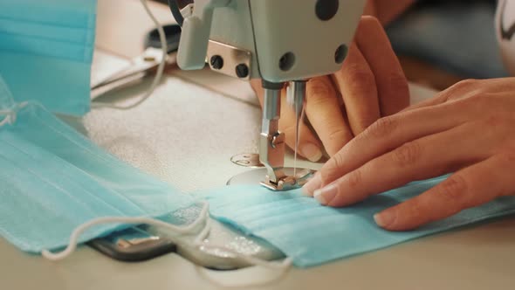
**From the camera, how far is the sewing machine needle, in inches? A rough figure will do.**
21

